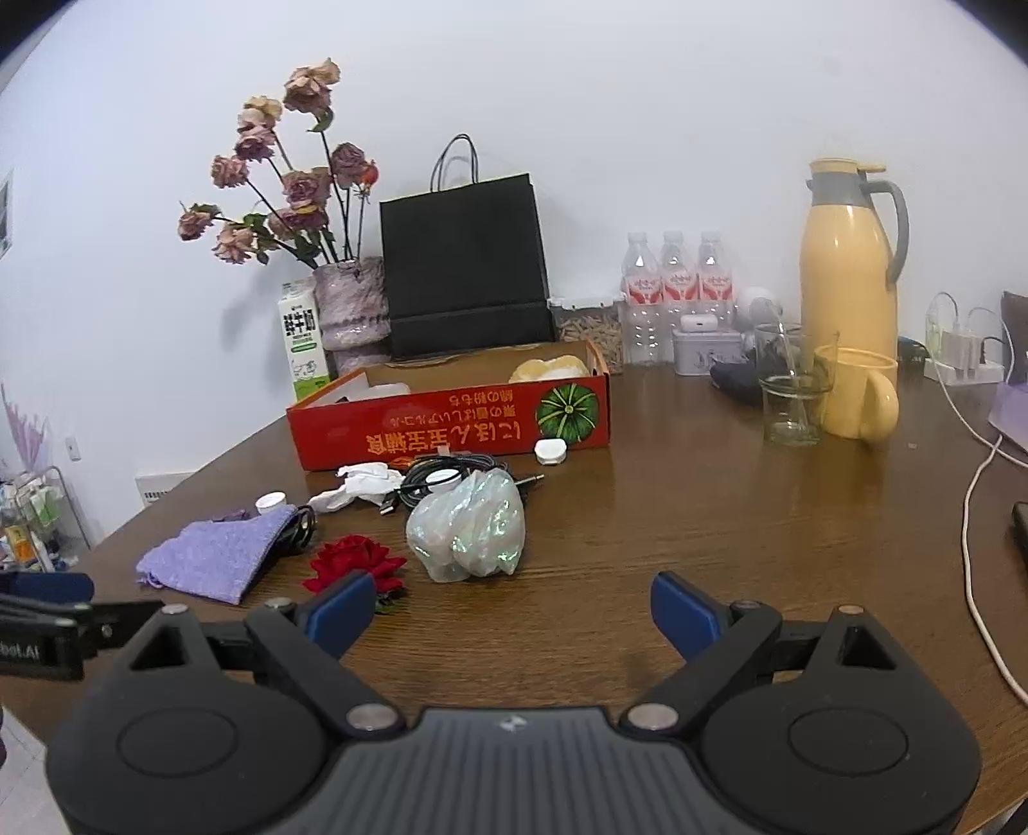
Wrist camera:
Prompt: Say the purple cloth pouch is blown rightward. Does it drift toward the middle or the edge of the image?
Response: the middle

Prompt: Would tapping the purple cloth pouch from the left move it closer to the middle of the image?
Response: yes

